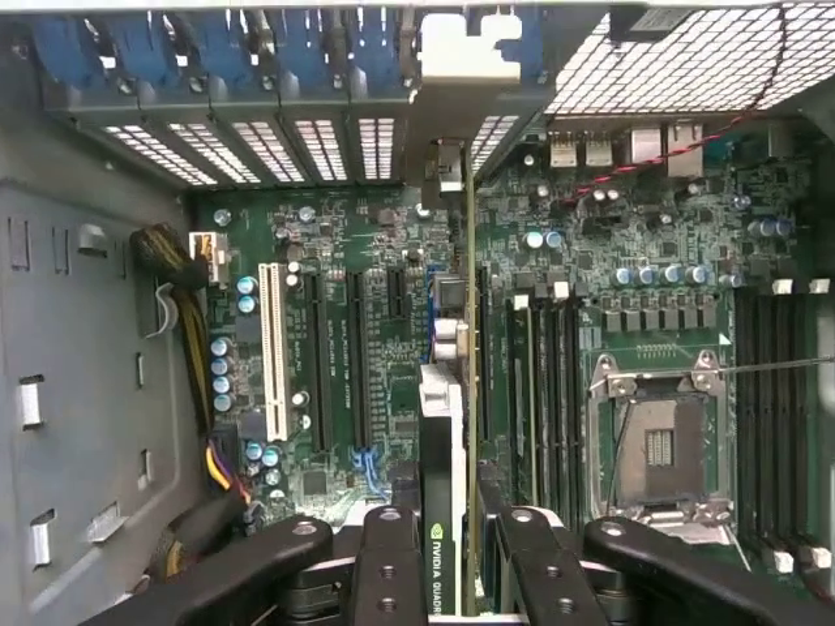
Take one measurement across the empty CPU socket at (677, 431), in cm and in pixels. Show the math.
True span: about 7.6 cm
Endpoints: (589, 435), (726, 429)
Span in pixels = sqrt((726 - 589)^2 + (435 - 429)^2) = 137 px
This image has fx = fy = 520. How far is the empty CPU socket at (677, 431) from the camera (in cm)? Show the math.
Distance = focal length * true span / span in pixels = 520 * 7.6 / 137 = 28.8 cm
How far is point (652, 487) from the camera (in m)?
0.27
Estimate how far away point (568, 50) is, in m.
0.14
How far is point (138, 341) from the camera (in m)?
0.20
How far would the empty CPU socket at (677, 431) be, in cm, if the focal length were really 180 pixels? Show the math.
Distance = focal length * true span / span in pixels = 180 * 7.6 / 137 = 10.0 cm
